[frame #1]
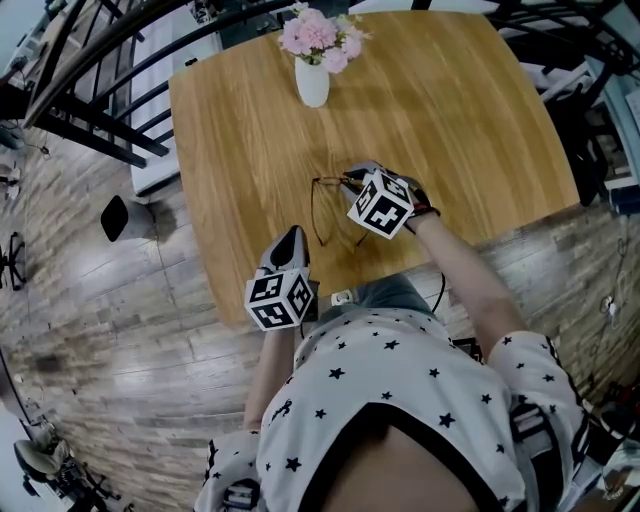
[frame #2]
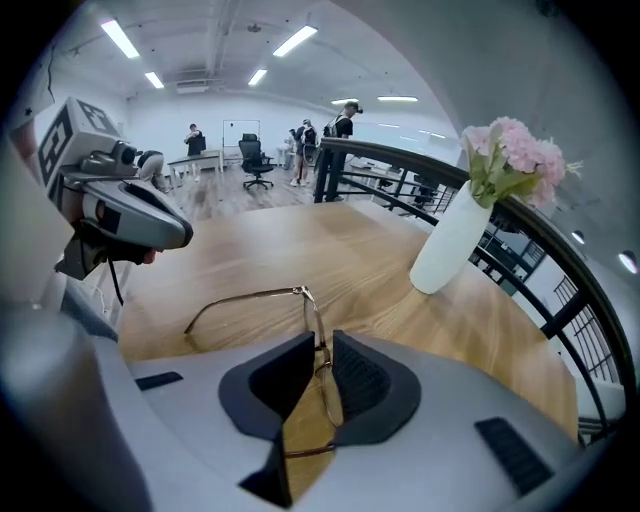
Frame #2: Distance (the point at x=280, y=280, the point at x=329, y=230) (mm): 193
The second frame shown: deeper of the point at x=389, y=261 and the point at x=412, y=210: point at x=412, y=210
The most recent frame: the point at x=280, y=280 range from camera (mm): 220
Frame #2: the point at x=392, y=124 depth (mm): 3417
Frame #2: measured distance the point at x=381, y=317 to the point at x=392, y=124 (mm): 5586
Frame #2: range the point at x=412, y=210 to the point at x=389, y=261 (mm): 479
